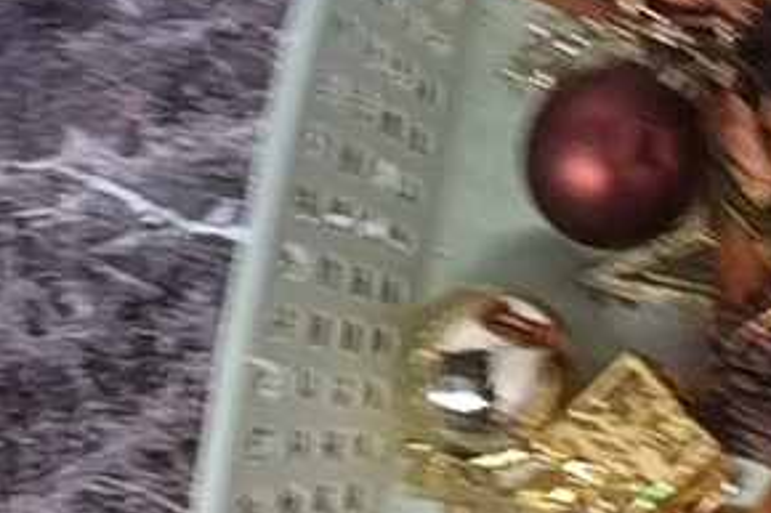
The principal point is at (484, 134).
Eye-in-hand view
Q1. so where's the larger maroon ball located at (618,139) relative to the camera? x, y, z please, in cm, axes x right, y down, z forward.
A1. (3.3, 0.1, 22.0)

